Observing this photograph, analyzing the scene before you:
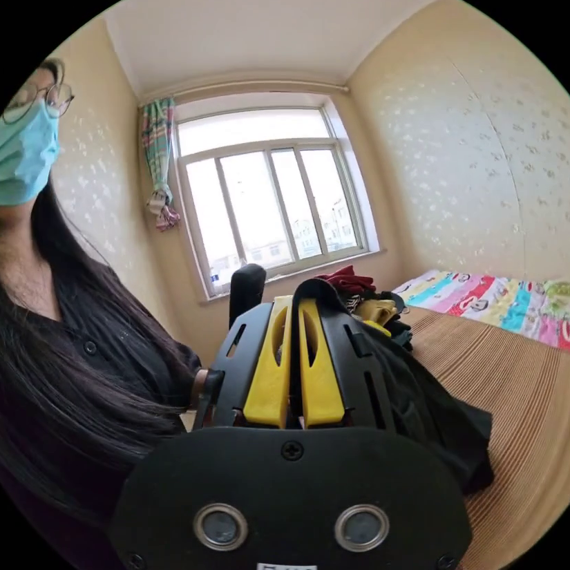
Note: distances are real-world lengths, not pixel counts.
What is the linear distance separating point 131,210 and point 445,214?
2.687 m

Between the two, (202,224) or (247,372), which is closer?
(247,372)

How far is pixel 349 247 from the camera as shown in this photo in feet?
7.232

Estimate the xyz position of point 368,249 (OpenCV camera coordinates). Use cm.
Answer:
(97.9, -42.8, 214.4)

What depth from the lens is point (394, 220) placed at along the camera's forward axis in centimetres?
199.5

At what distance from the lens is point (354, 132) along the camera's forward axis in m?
1.829

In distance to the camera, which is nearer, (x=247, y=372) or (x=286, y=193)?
(x=247, y=372)

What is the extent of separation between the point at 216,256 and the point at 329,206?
1344 mm

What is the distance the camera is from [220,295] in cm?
173.2

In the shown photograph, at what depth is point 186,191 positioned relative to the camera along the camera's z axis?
1.658m

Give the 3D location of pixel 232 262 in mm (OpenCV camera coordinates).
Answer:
(-515, -227, 1865)

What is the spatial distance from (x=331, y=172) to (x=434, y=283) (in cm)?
166.6

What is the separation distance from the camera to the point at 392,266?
79.56 inches

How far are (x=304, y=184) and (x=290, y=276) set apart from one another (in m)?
1.027

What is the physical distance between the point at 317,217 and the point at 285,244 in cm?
47.4

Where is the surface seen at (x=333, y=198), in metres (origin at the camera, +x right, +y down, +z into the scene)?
(0.549, -1.007, 2.097)

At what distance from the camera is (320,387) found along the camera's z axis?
64 millimetres

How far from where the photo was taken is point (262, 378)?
69mm

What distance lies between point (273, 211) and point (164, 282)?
49.99 inches

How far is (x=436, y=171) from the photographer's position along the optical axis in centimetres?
126.0

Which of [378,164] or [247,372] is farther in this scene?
[378,164]
